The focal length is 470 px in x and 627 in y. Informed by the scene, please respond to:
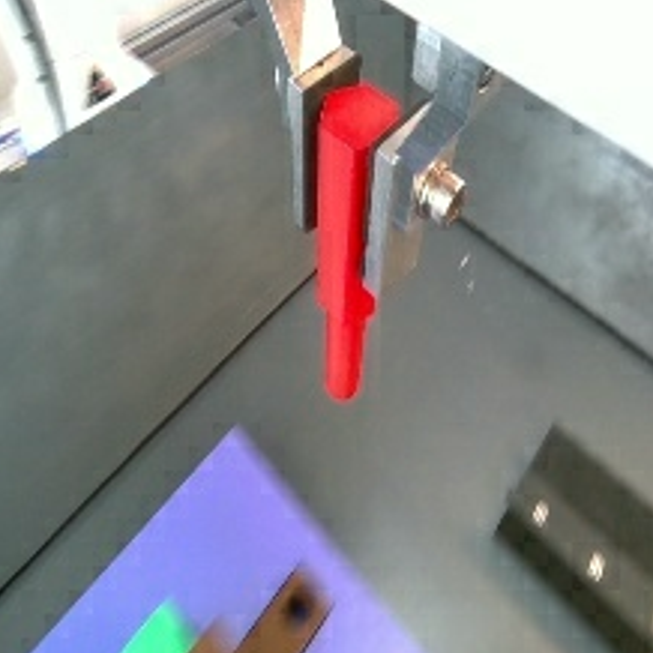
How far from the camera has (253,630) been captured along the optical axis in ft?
1.000

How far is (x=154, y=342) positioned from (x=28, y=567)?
173 mm

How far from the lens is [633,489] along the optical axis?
38.6 centimetres

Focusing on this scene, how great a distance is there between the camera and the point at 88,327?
407 millimetres

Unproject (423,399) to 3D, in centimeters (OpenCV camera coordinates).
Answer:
(9.6, 5.5, 46.6)

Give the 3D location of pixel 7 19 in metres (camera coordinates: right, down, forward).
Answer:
(-0.311, -0.225, 0.453)

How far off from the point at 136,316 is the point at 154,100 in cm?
15.2

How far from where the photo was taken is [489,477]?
0.428 meters

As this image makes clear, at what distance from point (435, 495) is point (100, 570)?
290mm

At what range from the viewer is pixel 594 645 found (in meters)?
0.362

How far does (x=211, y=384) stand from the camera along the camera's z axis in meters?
0.471

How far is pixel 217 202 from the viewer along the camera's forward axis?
472 millimetres

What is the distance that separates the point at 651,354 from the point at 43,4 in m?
0.671

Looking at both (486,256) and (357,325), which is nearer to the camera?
(357,325)

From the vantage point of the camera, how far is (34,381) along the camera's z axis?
0.385m

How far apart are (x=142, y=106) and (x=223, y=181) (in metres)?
0.090

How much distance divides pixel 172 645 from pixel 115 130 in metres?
0.325

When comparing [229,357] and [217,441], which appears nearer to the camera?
[217,441]

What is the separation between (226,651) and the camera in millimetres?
236

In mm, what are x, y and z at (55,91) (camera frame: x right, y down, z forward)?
(-287, -187, 490)

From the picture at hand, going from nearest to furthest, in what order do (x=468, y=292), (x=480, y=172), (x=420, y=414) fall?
(x=420, y=414)
(x=468, y=292)
(x=480, y=172)

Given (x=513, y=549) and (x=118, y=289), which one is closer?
(x=513, y=549)

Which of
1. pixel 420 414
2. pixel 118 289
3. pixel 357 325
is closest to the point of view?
pixel 357 325
